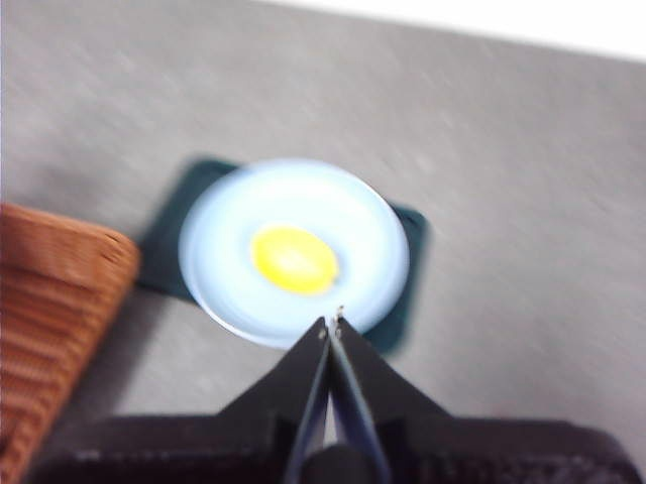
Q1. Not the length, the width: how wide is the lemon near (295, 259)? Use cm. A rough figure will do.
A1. Around 5 cm, I'd say.

